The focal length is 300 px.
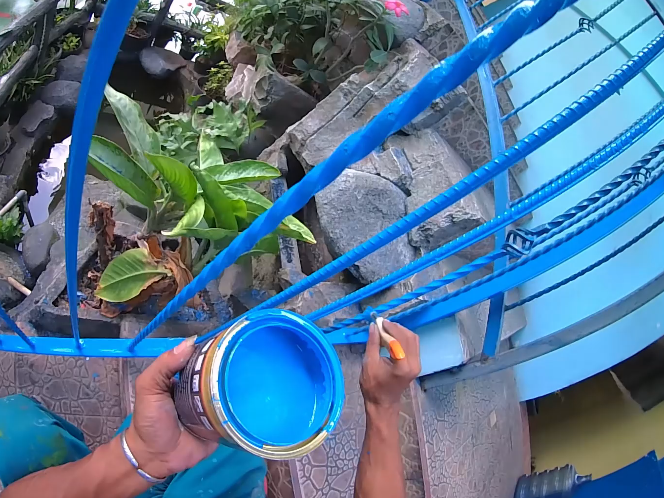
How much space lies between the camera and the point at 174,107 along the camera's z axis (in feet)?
7.87

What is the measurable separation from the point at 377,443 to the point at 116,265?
24.68 inches

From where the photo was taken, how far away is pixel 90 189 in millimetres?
988

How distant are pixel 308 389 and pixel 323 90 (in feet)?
4.31

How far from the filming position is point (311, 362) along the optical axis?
0.25 m

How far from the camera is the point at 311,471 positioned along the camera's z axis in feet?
1.82

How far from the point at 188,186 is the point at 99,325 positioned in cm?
48.8

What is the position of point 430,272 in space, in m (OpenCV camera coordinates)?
(0.244, 0.057, 0.715)

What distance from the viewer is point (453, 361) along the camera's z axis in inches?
26.34

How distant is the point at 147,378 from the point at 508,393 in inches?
69.55

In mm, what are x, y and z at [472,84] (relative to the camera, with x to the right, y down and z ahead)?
(637, -697, 1052)

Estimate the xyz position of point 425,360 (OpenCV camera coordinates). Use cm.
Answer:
(24.9, 28.2, 71.2)

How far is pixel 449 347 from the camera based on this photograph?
2.230 feet

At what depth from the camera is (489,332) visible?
64.1 centimetres

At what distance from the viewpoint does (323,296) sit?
70.5 cm

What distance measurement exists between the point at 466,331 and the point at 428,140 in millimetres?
520

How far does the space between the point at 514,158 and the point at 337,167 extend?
0.13 meters

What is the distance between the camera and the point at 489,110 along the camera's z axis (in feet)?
2.31
